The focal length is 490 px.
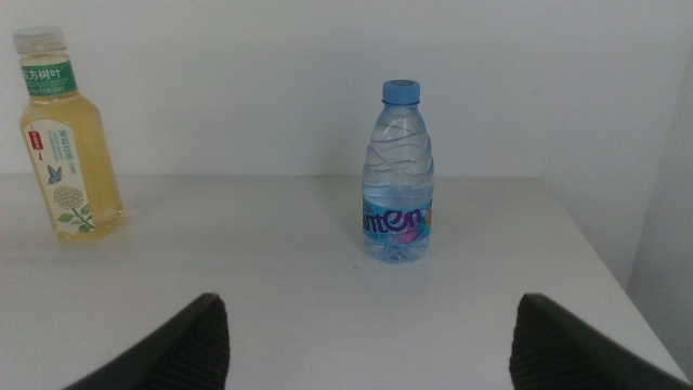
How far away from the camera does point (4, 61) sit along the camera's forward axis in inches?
23.80

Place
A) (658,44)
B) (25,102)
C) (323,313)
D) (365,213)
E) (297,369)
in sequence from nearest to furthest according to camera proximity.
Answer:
1. (297,369)
2. (323,313)
3. (365,213)
4. (658,44)
5. (25,102)

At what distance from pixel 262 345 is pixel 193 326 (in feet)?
0.92

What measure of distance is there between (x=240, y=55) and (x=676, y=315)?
60.6 centimetres

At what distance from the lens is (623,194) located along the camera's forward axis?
25.27 inches

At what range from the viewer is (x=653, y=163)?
2.037ft

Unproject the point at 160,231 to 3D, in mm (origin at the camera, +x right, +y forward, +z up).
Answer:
(-198, 523, -38)

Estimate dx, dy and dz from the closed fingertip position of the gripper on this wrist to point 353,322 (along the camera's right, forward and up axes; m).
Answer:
(-0.001, 0.266, -0.068)

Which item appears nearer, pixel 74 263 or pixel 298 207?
pixel 74 263

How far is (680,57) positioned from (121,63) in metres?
0.66

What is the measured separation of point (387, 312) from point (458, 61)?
32.7cm

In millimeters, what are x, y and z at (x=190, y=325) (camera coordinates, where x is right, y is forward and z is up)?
(-30, 96, -25)

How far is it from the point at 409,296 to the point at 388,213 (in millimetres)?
74

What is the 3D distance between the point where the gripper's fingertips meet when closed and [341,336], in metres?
0.26

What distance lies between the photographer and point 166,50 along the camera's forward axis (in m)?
0.59

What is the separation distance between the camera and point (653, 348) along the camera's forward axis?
0.35m

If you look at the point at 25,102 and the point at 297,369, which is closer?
the point at 297,369

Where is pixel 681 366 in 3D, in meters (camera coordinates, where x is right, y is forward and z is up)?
(0.393, 0.574, -0.201)

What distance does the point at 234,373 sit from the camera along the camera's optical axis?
33.8 centimetres

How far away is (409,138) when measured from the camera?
1.371 feet

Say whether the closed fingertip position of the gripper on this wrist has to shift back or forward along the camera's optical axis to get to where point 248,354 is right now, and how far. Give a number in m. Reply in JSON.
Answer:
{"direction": "forward", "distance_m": 0.235}

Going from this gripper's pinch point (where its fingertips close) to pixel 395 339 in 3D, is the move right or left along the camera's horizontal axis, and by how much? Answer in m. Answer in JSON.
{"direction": "right", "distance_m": 0.030}

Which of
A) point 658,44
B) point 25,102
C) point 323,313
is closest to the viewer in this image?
point 323,313

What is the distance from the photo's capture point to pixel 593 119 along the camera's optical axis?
0.60 metres

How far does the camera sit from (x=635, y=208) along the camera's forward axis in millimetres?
649

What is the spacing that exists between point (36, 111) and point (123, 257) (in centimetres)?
15.6

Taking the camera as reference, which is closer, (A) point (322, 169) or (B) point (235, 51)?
(B) point (235, 51)
